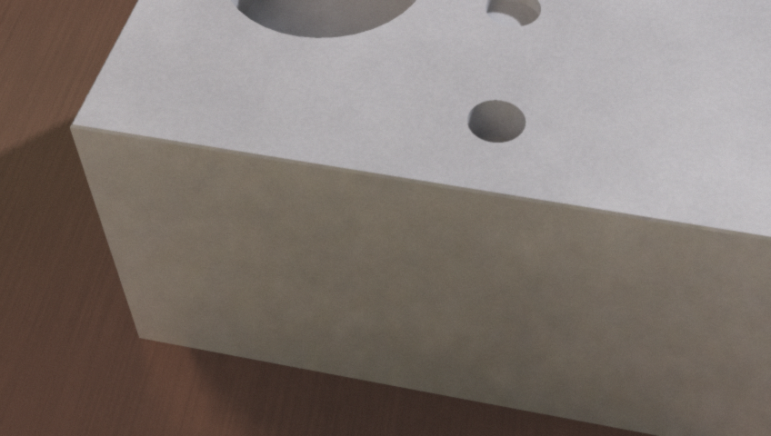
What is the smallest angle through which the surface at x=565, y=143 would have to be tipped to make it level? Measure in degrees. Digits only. 0
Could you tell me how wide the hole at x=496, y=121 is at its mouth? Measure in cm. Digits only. 1.1
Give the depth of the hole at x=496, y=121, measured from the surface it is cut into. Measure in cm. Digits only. 1.1
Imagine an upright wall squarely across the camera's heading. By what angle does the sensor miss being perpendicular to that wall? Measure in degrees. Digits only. 39
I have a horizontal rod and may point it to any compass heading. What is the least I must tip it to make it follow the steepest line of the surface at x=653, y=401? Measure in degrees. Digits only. 90
